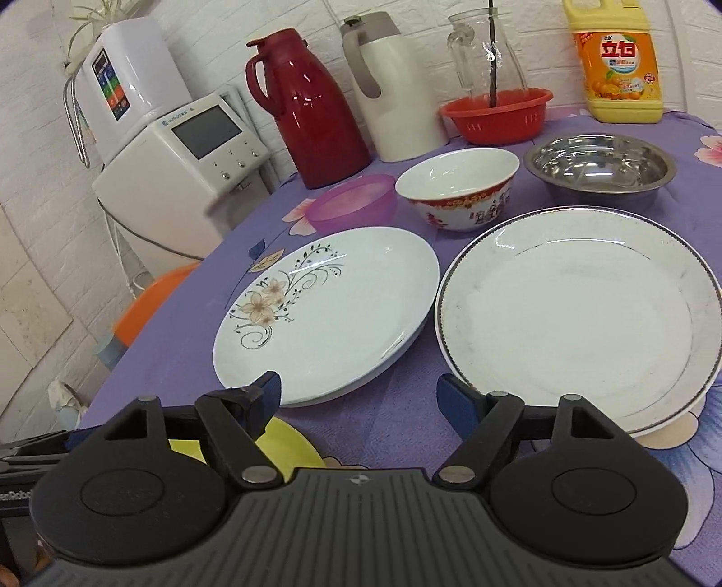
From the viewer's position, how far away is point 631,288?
0.16m

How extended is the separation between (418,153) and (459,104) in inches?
5.00

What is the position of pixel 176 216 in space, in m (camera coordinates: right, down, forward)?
(-0.413, -0.172, 0.659)

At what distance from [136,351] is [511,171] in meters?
0.47

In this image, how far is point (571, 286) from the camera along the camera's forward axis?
0.609 feet

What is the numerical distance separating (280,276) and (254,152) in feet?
1.69

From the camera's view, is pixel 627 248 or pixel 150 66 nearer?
pixel 627 248

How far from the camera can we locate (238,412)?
0.09m

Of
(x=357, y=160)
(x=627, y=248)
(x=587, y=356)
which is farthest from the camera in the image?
(x=357, y=160)

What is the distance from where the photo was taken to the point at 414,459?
152mm

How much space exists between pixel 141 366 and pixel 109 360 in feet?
0.73

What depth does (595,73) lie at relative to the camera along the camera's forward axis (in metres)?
0.34

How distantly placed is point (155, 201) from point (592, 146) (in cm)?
80.1

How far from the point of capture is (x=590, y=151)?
25.1 centimetres

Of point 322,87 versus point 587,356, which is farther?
point 322,87

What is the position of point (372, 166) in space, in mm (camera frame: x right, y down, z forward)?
(19, -222, 560)

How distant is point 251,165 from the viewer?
673 mm

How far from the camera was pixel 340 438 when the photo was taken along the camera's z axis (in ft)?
0.58

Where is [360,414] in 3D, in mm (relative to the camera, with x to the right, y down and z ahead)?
(0, 69, 186)

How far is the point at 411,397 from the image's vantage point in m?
0.18

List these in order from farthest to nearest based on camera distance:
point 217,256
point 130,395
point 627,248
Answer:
point 217,256 > point 130,395 > point 627,248

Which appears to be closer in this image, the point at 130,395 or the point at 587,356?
the point at 587,356

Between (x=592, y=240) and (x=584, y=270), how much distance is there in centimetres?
2.9
